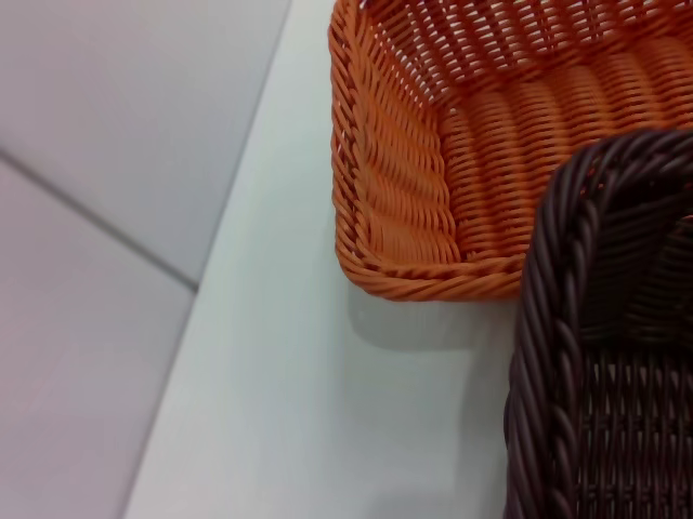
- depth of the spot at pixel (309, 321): 428 mm.
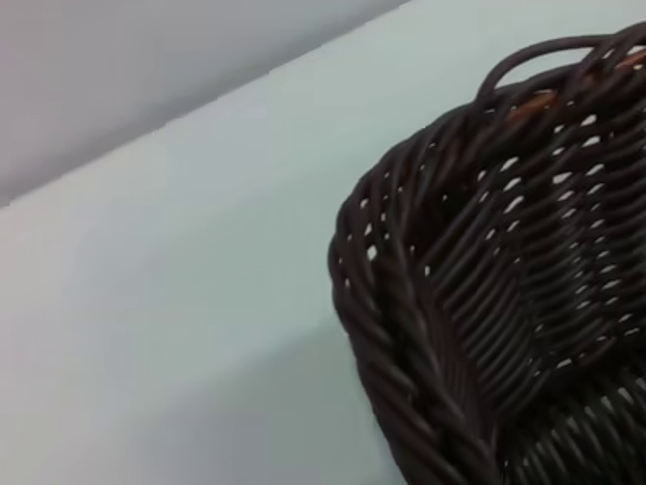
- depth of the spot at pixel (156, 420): 341 mm.
